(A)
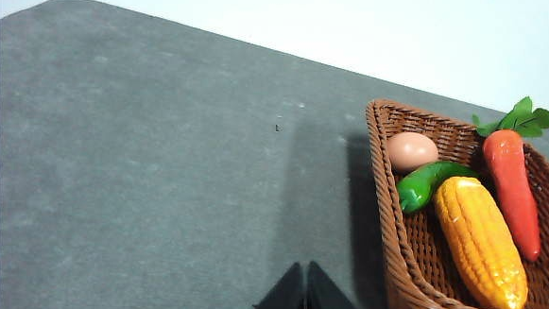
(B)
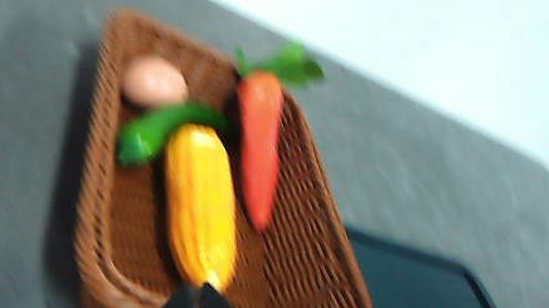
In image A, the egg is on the right.
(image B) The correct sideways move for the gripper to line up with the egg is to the left.
